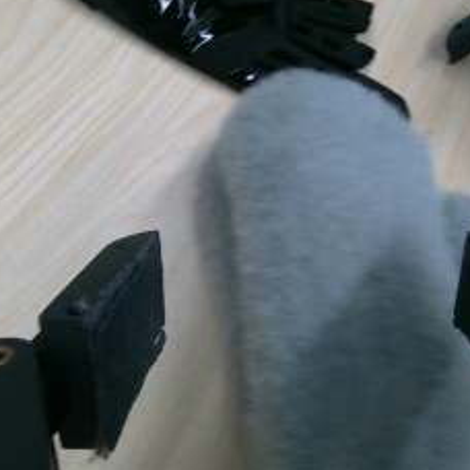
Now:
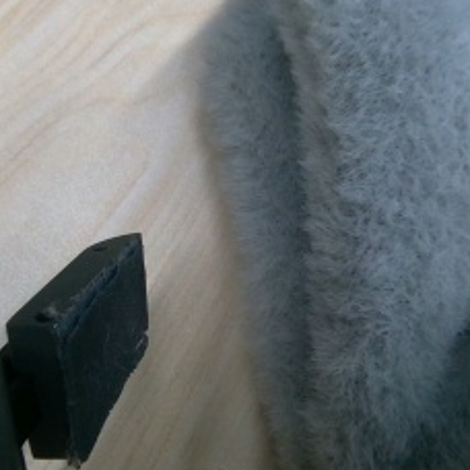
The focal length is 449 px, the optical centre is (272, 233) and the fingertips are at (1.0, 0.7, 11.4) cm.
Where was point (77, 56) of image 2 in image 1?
[115, 185]
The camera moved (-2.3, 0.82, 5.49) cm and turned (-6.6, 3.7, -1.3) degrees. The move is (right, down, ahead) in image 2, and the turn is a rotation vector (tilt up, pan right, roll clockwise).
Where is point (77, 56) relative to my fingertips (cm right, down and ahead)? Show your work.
Match in image 1: (115, 185)
Lens distortion: small
Without the rotation = (115, 185) rotated by (6.6, -3.7, 1.3) degrees = (80, 126)
Parallax in y = 126 - 56 = 70 px
Pixels from centre = 126 - 233 = -107 px
Depth = (focal length * move down - pixels from centre * move ahead) / parallax = (449 * 0.82 - (-107) * 5.49) / 70 = (368.18 - (-587.43)) / 70 = 955.61 / 70 = 13.7 cm
Right of the camera = (x - centre x) * depth / focal length = (77 - 272) * 13.7 / 449 = -5.9 cm
Down from the camera = (y - centre y) * depth / focal length = (56 - 233) * 13.7 / 449 = -5.4 cm
Offset = (right, down, depth) - fingertips = (-5.9, -5.4, 13.7) - (1.0, 0.7, 11.4) = (-6.9, -6.1, 2.3) cm
Would closing now pinch that exact spot? no
